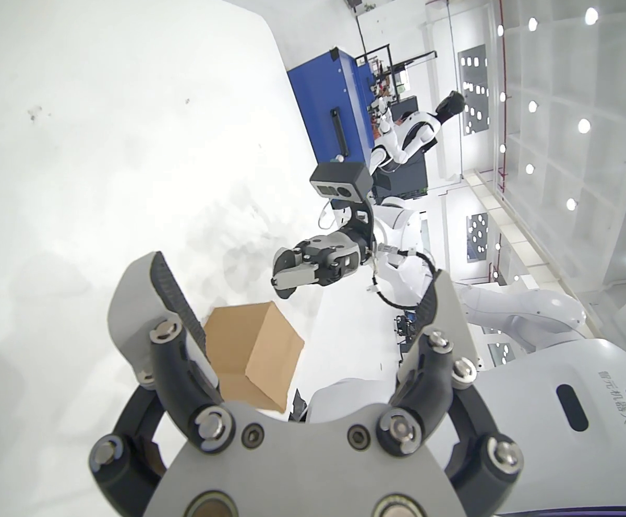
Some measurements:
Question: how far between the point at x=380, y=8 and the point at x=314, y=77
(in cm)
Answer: 734.4 centimetres

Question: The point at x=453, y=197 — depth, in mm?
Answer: 6464 millimetres

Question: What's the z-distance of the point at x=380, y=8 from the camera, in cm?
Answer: 553.3 centimetres

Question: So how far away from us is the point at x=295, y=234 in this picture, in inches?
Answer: 20.8 inches

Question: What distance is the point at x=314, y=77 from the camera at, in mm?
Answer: 675 millimetres

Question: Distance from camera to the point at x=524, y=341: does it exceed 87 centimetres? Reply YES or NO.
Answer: NO

